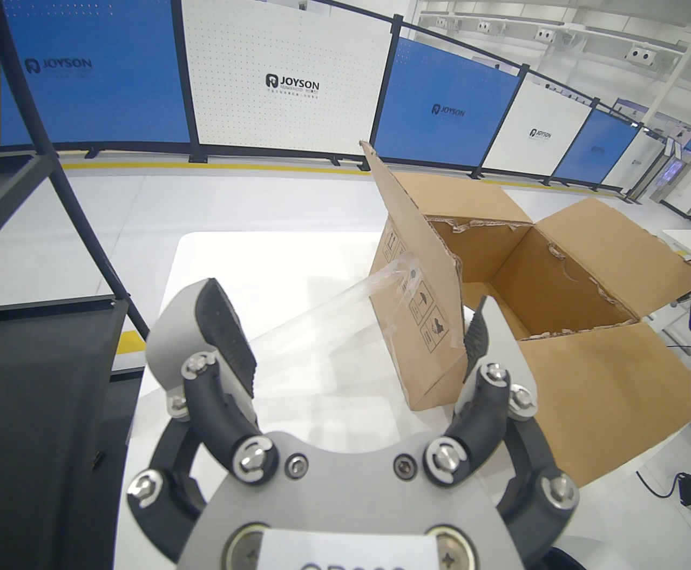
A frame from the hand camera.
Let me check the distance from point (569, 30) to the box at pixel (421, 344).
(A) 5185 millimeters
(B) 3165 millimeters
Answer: (A) 5185 millimeters
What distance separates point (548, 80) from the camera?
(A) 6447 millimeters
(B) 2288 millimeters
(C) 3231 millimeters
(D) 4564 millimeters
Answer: (B) 2288 millimeters
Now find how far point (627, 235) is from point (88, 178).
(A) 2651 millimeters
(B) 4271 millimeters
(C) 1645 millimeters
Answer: (A) 2651 millimeters
